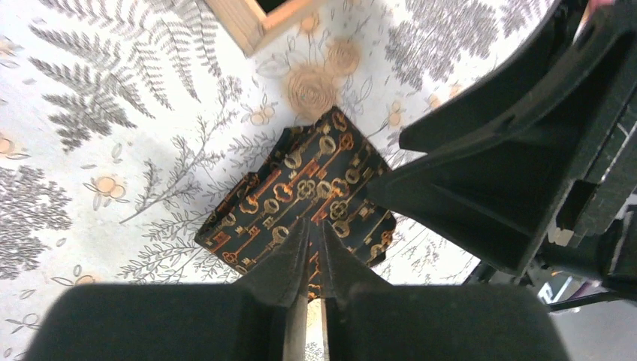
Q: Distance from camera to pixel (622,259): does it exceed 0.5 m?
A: No
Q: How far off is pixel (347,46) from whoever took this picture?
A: 0.259 m
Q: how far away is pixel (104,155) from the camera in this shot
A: 0.196 m
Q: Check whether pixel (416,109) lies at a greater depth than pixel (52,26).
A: Yes
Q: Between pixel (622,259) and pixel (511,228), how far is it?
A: 0.207 m
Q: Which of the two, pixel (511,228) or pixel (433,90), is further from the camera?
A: Pixel (433,90)
